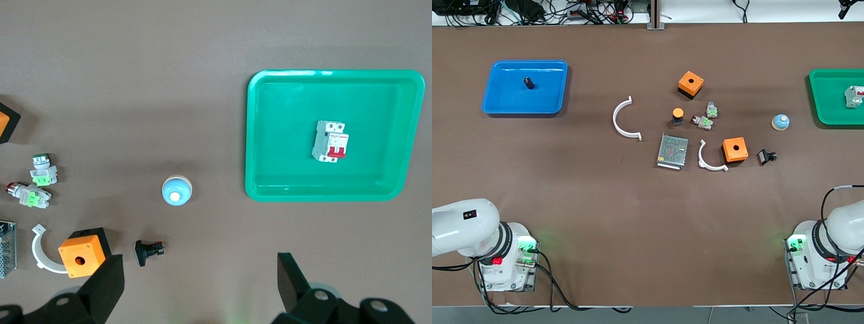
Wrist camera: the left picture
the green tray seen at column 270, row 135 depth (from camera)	21.2 in.
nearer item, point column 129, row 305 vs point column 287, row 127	Point column 287, row 127.
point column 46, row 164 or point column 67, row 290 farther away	Point column 67, row 290.
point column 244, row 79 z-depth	20.0 in.
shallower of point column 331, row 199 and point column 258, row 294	Point column 331, row 199.
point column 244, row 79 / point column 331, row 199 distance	12.2 in.
